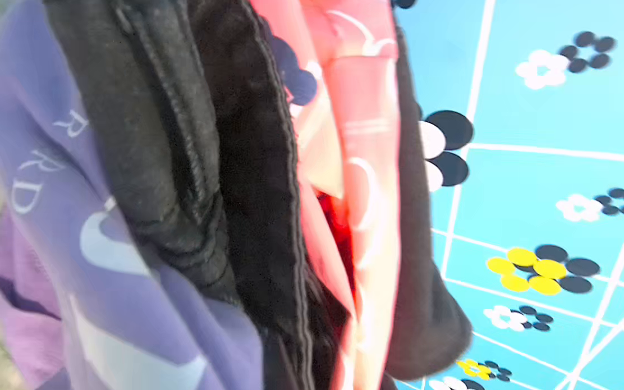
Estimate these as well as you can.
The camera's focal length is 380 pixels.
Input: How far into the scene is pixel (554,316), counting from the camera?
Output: ~63cm
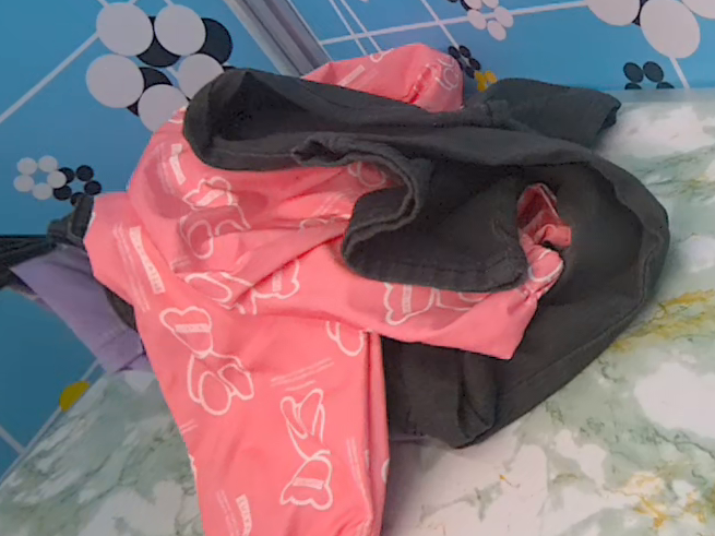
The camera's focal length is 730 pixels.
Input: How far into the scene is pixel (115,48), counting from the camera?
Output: ~85cm
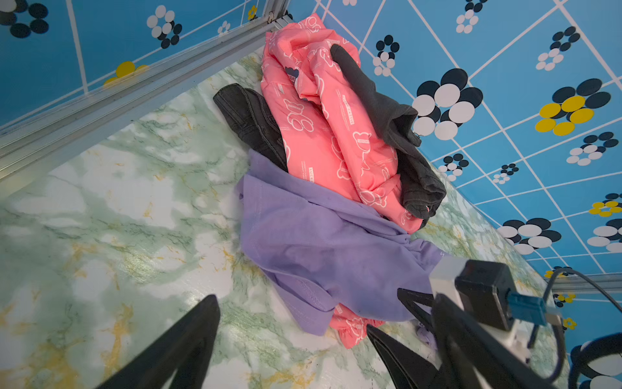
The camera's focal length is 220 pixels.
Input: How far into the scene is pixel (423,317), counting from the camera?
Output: ~25cm
